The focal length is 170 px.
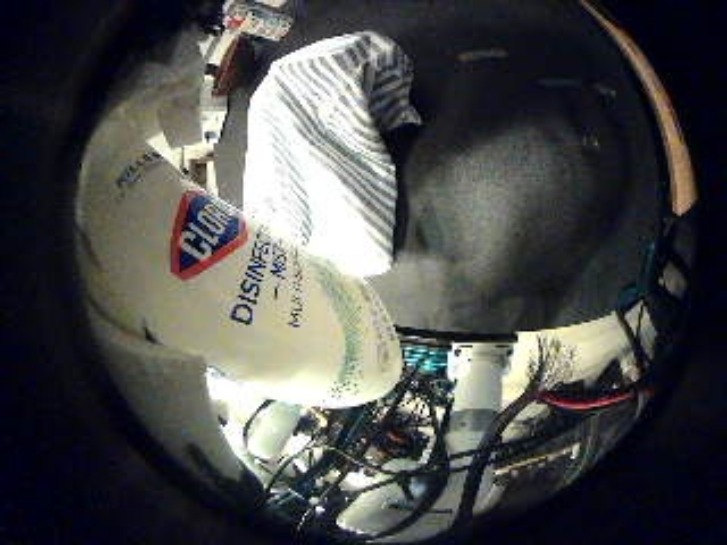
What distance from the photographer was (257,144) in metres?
0.273

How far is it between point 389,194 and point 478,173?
0.091m

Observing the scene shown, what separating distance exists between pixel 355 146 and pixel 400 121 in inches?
1.94

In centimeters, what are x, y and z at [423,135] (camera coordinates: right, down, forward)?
(3.9, -9.7, 15.9)

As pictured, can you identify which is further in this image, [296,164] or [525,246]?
[296,164]

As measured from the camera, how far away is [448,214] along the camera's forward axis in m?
0.169

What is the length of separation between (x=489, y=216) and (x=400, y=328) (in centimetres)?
32.6

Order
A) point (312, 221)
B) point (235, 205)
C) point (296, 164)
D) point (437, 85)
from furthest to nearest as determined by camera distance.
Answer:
point (235, 205)
point (312, 221)
point (296, 164)
point (437, 85)

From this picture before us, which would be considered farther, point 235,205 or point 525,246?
point 235,205

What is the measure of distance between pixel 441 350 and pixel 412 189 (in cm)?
35.4

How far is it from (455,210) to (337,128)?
0.452ft

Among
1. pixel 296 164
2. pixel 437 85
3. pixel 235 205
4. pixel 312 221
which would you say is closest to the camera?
pixel 437 85

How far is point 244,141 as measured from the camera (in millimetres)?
325

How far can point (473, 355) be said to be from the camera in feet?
0.902

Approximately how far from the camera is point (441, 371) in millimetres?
337

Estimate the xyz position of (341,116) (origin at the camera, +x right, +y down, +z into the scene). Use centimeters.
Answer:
(-3.6, -9.3, 12.3)

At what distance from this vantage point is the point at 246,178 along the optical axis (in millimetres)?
330

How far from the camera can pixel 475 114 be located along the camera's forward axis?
131 mm

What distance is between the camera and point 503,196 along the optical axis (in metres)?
0.140

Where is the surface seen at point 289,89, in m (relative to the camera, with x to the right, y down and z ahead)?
(-0.097, -0.143, 0.126)

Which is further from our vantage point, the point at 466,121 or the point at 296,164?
the point at 296,164

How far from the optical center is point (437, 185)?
0.167 m

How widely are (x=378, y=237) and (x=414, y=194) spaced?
0.060 m
